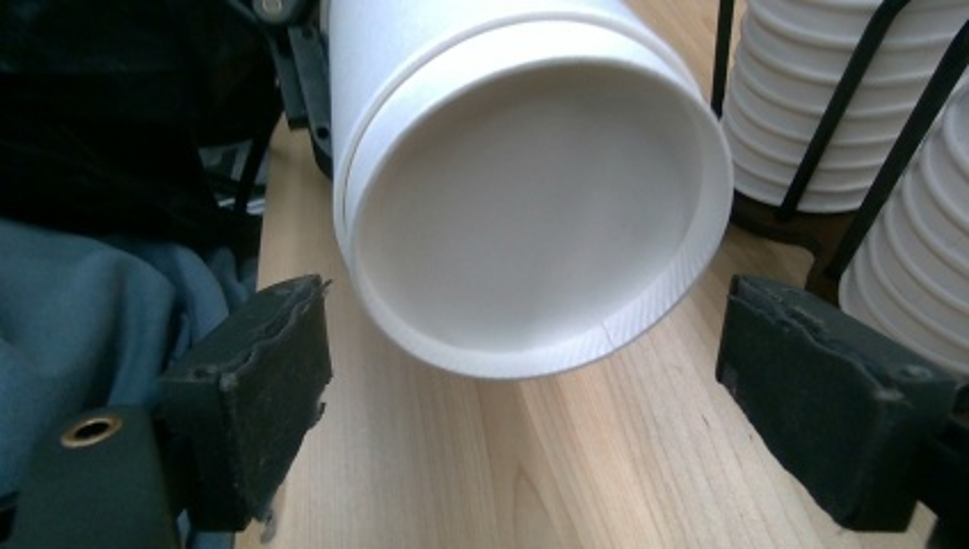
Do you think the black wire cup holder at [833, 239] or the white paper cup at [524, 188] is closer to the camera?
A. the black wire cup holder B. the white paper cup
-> B.
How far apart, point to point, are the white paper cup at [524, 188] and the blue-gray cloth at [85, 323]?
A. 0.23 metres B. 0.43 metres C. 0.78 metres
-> A.
